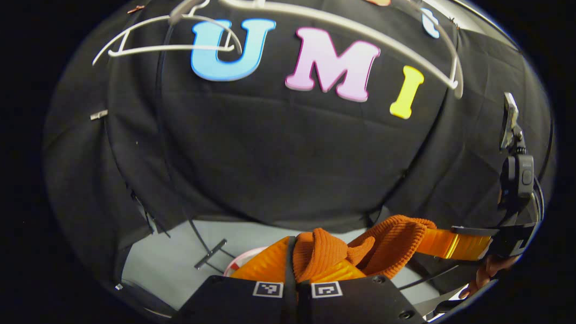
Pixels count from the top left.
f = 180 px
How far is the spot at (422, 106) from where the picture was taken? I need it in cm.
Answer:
Approx. 60.5 cm.
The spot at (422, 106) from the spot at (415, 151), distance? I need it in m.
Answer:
Approx. 0.307 m.
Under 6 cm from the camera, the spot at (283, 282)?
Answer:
No.
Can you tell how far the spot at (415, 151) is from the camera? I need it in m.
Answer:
Approx. 0.780 m.
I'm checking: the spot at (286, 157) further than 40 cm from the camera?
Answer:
Yes.
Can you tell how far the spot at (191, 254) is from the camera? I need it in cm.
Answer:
Approx. 86.9 cm.
